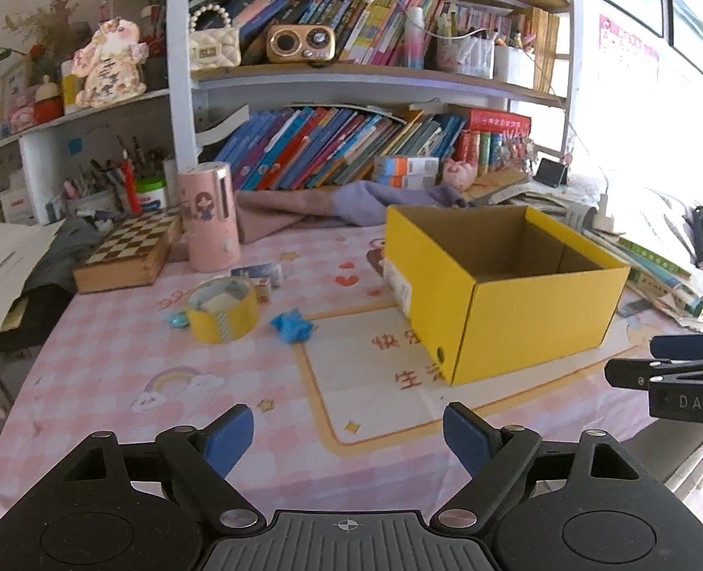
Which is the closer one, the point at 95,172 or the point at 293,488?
the point at 293,488

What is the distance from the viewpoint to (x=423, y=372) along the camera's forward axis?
1.220 ft

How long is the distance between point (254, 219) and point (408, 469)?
0.527 metres

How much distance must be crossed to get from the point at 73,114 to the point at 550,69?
116.9 centimetres

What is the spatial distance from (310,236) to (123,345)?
0.392 m

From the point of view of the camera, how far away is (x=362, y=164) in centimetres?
84.6

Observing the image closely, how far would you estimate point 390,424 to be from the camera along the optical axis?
12.30 inches

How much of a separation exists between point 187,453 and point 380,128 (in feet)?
2.787

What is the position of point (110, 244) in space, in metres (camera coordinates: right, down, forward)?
(-0.423, -0.081, 0.556)

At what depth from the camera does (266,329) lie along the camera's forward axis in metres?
0.433

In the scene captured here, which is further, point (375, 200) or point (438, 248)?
point (375, 200)

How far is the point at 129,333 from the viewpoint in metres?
0.418

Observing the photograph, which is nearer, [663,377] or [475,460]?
[475,460]

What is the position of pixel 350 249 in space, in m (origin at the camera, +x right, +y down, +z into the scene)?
(-0.001, -0.061, 0.638)

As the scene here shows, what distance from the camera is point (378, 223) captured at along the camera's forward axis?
2.445ft

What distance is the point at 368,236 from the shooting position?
688 millimetres

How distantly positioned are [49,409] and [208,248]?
0.330m

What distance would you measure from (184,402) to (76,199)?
2.430ft

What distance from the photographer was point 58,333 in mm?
412

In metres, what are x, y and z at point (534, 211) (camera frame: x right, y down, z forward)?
(0.277, -0.117, 0.510)

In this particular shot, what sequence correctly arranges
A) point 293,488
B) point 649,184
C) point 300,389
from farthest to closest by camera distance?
1. point 649,184
2. point 300,389
3. point 293,488

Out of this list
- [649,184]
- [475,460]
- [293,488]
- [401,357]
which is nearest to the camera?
[475,460]

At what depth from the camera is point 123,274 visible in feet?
1.657
